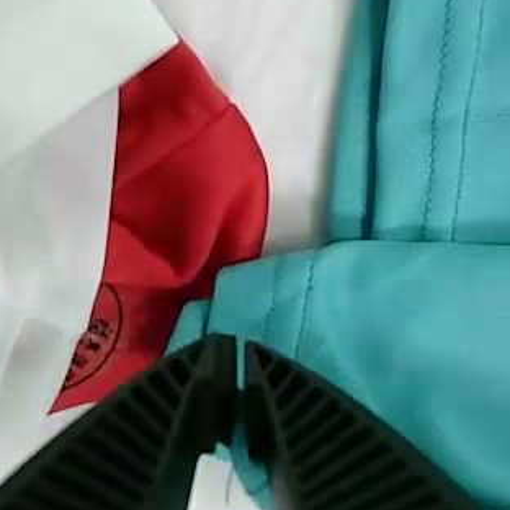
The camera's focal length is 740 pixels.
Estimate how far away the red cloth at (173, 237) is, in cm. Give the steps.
Physical size: about 3.4 cm
Edge pixels: (109, 223), (257, 255)
Size in pixels = sqrt((257 - 109)^2 + (255 - 223)^2) = 151 px
Depth = focal length * physical size / size in pixels = 740 * 3.4 / 151 = 16.7 cm
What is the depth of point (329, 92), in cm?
16.6
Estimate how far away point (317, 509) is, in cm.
8.9
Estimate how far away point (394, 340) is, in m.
0.162
